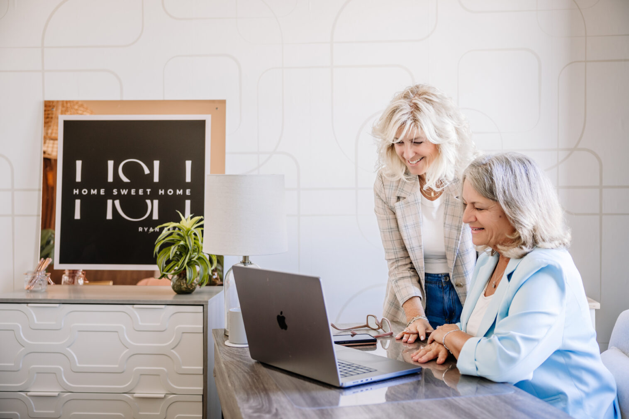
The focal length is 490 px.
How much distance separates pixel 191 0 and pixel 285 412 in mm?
2540

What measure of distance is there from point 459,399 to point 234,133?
213 cm

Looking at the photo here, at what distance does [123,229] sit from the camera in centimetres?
287

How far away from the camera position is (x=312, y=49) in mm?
2834

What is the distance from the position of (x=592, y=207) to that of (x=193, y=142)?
7.61 ft

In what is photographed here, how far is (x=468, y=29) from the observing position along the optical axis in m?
2.81

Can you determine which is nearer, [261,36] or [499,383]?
[499,383]

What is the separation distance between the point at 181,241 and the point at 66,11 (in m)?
1.58

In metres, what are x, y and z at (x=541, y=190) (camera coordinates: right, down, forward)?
(0.62, -0.05, 1.33)

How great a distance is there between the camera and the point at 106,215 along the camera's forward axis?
9.44 ft

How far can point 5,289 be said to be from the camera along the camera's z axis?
9.52 feet

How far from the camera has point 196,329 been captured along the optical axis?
8.09 feet

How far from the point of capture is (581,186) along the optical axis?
279 centimetres

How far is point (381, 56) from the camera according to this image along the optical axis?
283 cm

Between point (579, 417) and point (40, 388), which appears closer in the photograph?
point (579, 417)

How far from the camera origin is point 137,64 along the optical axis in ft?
9.43

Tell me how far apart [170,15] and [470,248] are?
215 cm

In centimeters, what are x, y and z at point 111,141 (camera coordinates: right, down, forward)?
(-120, -40, 289)

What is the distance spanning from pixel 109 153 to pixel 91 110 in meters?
0.28

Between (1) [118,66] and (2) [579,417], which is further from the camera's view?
(1) [118,66]

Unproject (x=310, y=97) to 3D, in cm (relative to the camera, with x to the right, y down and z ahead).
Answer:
(-2, -65, 284)
